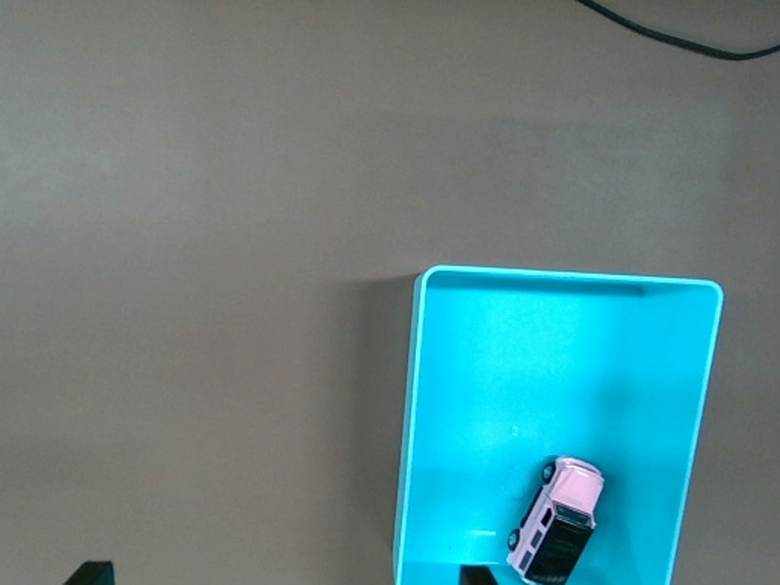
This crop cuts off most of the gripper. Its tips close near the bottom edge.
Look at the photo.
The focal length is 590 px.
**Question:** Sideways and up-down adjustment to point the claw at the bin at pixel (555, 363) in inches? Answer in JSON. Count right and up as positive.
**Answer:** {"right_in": 8.7, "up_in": 0.7}

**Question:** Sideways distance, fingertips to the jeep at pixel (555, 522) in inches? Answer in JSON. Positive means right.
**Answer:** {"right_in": 8.4}

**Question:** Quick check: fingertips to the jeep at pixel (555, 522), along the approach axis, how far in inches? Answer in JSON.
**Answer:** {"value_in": 13.4}

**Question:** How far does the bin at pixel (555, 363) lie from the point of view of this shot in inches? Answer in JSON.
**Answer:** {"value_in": 21.2}

